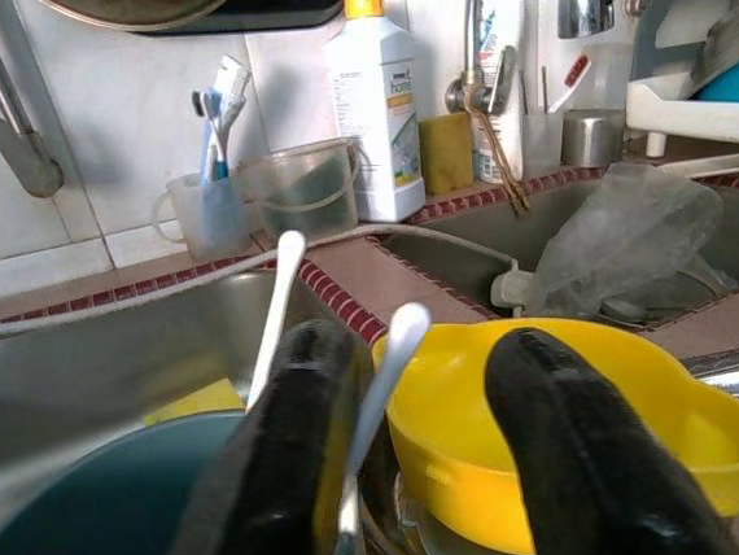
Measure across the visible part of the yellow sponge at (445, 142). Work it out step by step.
Real span: about 9.0 cm
Endpoints: (443, 115), (450, 189)
Apparent span = sqrt((450 - 443)^2 + (189 - 115)^2) = 74 px
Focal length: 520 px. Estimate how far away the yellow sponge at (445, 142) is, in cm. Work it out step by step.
Distance from the camera = focal length * real span / apparent span = 520 * 9.0 / 74 = 63.2 cm
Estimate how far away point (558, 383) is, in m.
0.08
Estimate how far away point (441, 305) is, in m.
0.40
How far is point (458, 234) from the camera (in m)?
0.64
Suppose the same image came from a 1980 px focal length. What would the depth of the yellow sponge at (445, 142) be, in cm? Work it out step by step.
Distance from the camera = focal length * real span / apparent span = 1980 * 9.0 / 74 = 240.8 cm
